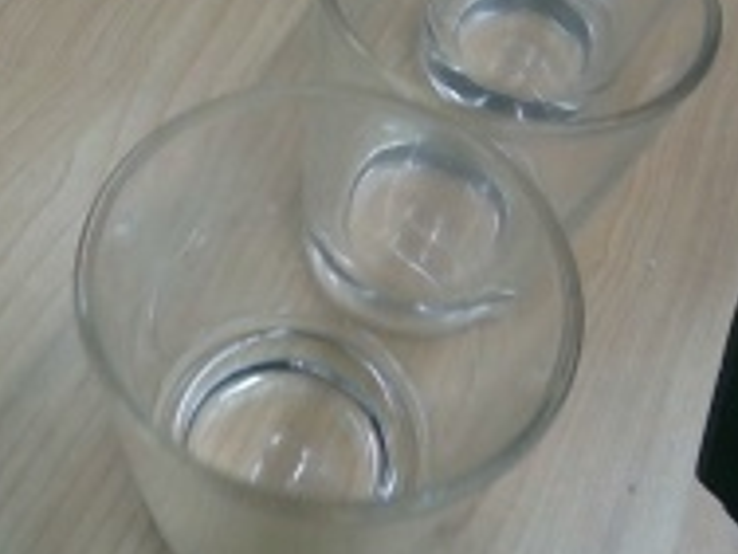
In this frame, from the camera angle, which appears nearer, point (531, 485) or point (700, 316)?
point (531, 485)

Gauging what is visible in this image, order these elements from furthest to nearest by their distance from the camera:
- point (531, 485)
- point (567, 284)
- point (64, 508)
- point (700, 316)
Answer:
1. point (700, 316)
2. point (531, 485)
3. point (64, 508)
4. point (567, 284)

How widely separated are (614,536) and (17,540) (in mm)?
133

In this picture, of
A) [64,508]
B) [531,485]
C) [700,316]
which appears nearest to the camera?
[64,508]

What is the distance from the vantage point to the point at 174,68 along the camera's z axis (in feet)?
0.831

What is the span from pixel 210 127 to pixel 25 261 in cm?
9.0

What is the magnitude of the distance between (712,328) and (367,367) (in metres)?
0.093

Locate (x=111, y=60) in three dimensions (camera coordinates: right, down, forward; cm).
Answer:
(-7.8, -6.6, 25.1)

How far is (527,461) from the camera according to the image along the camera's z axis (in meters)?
0.207

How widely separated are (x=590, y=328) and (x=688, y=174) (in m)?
0.062

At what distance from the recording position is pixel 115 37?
256 millimetres

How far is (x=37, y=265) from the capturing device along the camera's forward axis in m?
0.211

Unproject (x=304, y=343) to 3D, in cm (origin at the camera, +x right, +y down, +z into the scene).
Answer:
(-1.6, 1.6, 20.5)

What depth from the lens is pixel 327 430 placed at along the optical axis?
0.198 m

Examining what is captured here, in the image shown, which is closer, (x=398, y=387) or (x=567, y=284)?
(x=567, y=284)

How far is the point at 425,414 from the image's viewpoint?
7.65 inches

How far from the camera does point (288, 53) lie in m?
0.263

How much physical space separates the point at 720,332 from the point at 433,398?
0.285 feet

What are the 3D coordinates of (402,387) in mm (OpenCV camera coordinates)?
(7, 25, 200)

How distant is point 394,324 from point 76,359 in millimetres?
77

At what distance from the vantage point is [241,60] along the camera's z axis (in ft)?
0.847

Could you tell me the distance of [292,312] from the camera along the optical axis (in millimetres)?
204

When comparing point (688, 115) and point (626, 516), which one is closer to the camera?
point (626, 516)
